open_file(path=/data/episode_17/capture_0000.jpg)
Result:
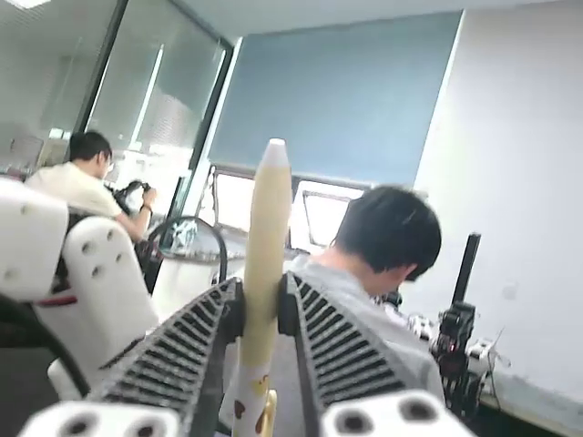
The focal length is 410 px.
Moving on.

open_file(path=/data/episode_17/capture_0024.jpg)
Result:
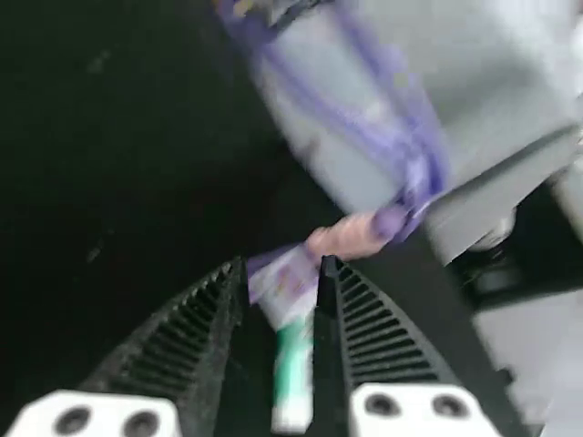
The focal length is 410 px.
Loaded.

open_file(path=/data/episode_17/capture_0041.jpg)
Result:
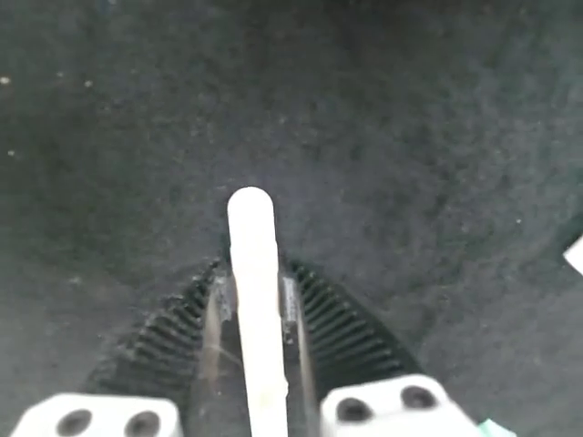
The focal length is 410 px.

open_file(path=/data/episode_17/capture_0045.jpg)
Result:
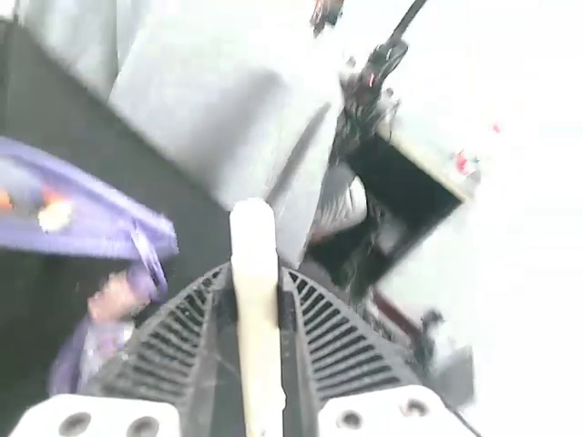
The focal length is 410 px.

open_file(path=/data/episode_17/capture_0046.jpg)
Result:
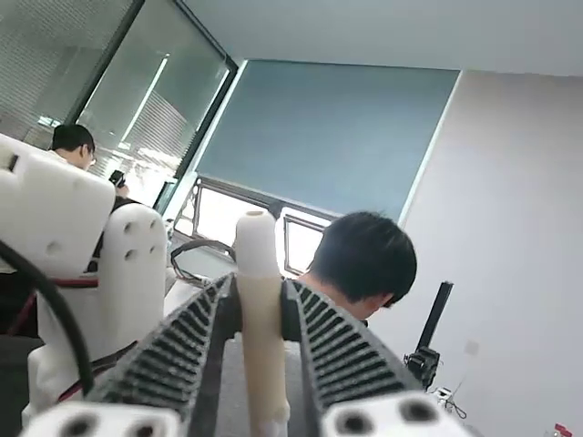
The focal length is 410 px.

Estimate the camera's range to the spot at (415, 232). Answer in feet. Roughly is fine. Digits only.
6
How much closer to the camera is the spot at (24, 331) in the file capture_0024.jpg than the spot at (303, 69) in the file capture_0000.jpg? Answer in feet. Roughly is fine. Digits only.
7
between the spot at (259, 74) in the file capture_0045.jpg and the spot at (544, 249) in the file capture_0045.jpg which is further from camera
spot at (544, 249) in the file capture_0045.jpg
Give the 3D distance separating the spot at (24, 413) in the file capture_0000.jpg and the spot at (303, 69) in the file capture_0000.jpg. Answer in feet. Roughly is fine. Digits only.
7
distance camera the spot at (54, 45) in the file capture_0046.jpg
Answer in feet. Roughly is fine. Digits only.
7
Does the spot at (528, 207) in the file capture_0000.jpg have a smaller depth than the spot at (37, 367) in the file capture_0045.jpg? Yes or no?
no
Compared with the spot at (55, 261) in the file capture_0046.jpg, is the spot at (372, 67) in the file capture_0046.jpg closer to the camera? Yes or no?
no
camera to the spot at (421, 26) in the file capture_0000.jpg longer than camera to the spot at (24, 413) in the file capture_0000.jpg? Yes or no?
yes
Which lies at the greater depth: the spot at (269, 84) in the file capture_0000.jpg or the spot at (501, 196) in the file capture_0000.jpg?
spot at (269, 84) in the file capture_0000.jpg
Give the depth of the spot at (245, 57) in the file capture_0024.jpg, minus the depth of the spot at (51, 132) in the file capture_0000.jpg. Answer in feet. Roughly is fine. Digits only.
-6
